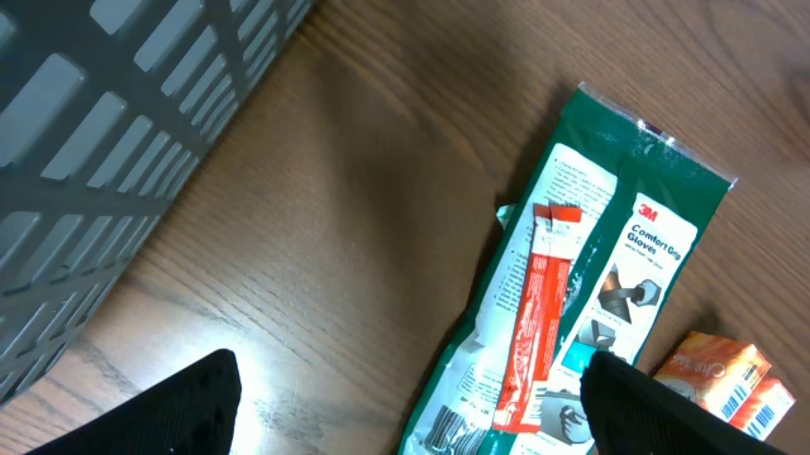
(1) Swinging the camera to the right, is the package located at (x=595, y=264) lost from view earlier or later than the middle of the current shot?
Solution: later
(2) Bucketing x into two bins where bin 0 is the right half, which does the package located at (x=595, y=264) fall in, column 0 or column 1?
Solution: column 0
